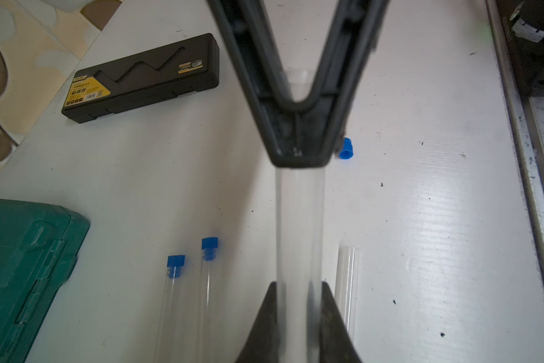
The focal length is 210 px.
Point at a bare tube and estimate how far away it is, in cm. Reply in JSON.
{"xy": [298, 337], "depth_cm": 7.1}
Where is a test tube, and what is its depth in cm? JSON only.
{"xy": [164, 346], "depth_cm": 19.9}
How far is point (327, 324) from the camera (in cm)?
6.4
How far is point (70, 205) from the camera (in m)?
0.278
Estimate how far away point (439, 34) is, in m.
0.291
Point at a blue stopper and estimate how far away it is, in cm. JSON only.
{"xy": [210, 241], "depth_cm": 22.0}
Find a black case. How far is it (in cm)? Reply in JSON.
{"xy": [139, 80], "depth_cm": 31.6}
